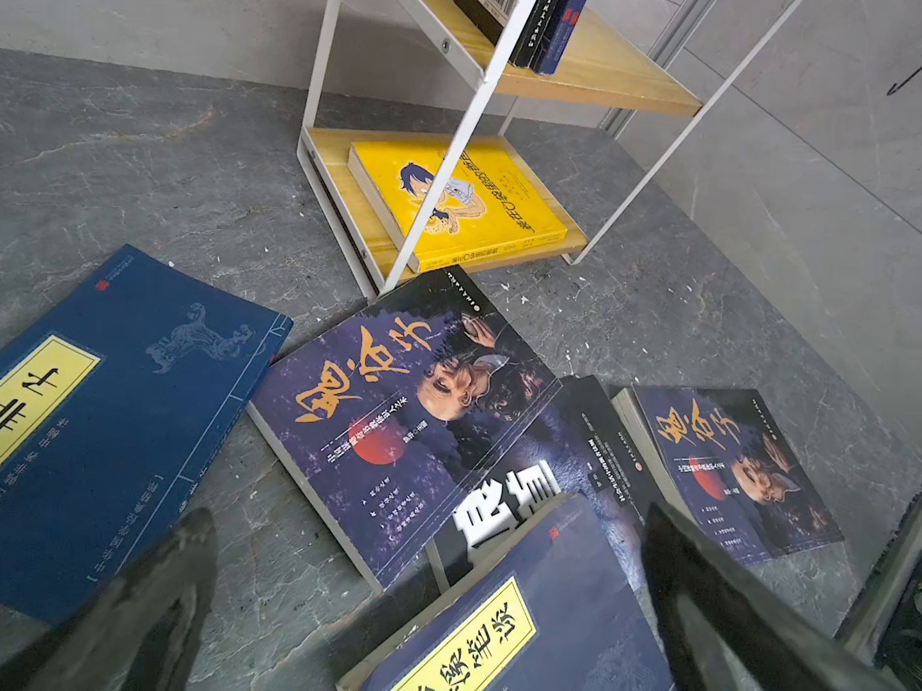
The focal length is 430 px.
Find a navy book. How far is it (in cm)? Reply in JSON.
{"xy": [46, 471], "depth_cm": 22.3}
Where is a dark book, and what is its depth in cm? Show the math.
Location: (400, 404)
Edge pixels: (333, 328), (470, 489)
Span in the image = sqrt((470 - 333)^2 + (489 - 328)^2) = 211 px
True span ≈ 14.4 cm
Distance = focal length * true span / span in the image = 430 * 14.4 / 211 = 29.3 cm
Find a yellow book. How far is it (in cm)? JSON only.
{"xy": [493, 218], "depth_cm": 44.3}
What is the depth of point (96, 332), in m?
0.270
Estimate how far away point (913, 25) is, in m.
0.576
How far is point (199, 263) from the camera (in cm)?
34.2
